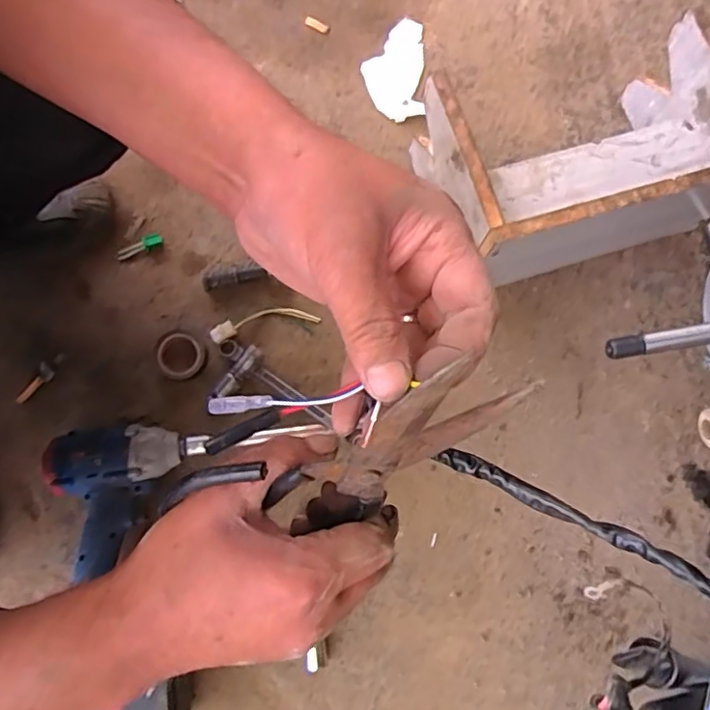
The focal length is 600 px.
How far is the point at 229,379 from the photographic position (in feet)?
2.13

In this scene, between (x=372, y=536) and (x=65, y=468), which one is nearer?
(x=372, y=536)

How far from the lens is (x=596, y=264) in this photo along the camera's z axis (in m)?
0.71

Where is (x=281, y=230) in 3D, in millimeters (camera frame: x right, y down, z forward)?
(-30, -51, 245)

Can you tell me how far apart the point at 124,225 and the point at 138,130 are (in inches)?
17.76

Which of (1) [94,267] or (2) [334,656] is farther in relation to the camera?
(1) [94,267]

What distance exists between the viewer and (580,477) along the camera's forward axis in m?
0.67

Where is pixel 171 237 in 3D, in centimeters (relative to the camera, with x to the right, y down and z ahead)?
(-21.5, -13.8, 70.0)

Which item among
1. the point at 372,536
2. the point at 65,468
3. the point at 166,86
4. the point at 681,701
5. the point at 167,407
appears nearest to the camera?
the point at 166,86

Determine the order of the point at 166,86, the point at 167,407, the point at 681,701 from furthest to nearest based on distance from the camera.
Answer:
the point at 167,407, the point at 681,701, the point at 166,86

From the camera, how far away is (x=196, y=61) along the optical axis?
263mm

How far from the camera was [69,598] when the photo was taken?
0.913 ft

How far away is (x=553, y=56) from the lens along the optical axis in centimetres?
76.7

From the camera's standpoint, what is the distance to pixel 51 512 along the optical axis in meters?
0.64

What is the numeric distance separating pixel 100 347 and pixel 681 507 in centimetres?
66.6

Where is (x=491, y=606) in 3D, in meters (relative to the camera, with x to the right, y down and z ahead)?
(0.143, 0.263, 0.640)

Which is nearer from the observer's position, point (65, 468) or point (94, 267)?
point (65, 468)

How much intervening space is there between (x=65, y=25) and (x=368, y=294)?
0.620 feet

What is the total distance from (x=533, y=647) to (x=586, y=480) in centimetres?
18.3

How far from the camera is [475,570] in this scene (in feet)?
2.13

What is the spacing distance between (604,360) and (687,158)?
23.5cm

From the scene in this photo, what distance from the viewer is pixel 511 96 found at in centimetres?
74.9

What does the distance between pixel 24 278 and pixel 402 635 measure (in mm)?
576
